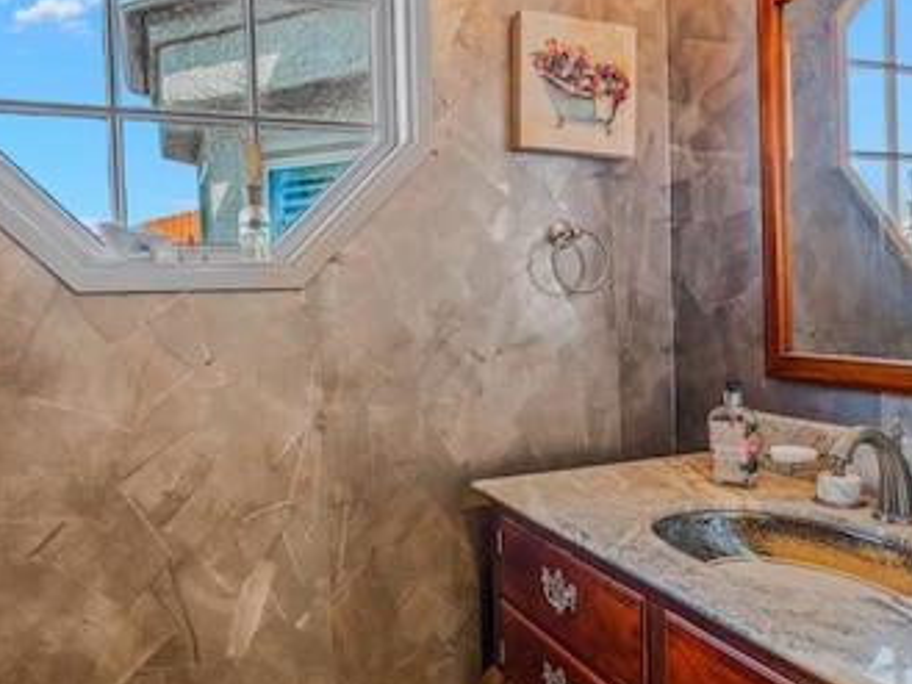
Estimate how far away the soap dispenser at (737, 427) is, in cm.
156.2
